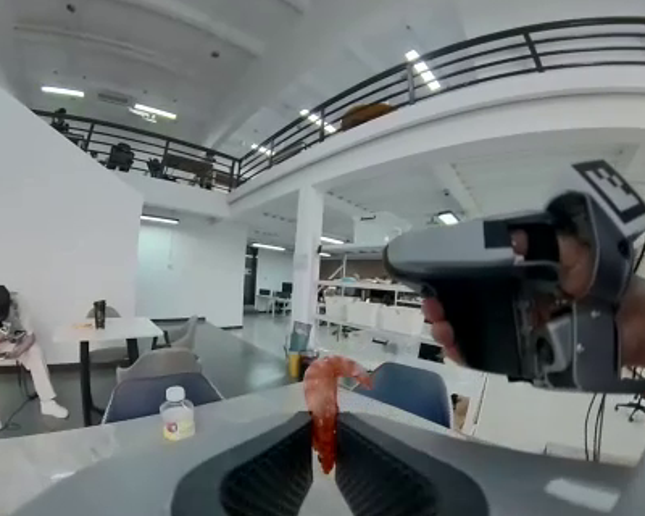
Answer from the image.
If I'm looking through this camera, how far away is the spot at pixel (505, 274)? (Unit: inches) 5 in.
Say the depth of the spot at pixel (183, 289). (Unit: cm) 510 cm.
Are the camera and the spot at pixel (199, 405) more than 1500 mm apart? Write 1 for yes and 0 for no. 0
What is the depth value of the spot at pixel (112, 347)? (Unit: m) 1.58 m.
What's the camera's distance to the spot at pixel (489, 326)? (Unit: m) 0.14 m.
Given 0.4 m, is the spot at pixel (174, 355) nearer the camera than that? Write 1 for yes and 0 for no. 0
